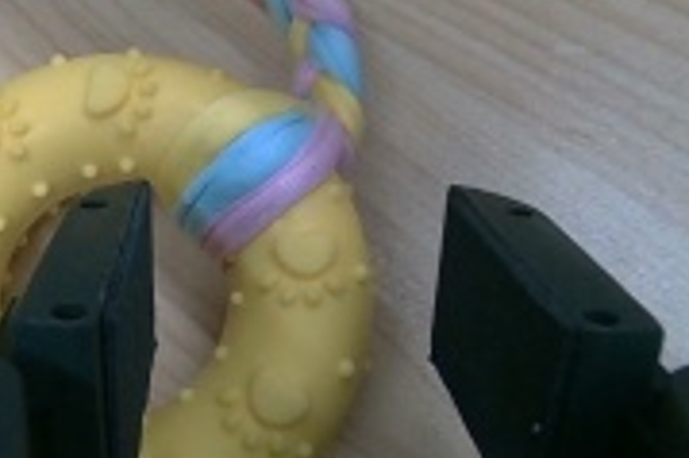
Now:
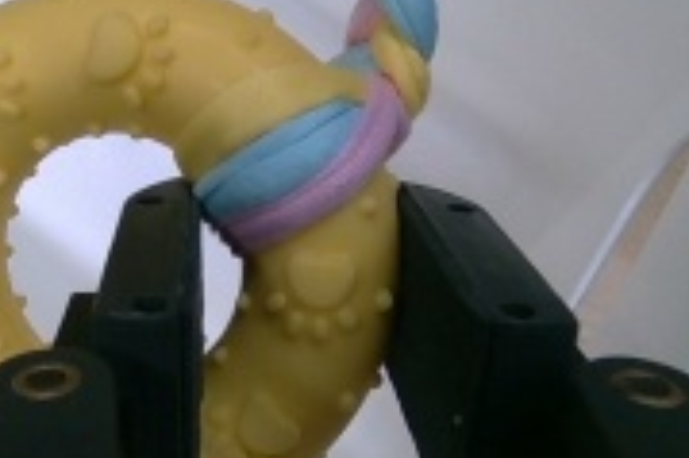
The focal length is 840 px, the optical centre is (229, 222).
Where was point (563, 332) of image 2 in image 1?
on the gripper
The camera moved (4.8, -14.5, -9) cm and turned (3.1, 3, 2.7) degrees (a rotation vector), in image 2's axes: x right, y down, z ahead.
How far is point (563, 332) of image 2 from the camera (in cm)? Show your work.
Match in image 1: it moves with the camera, so can't triangulate
Depth ≈ 7.3 cm
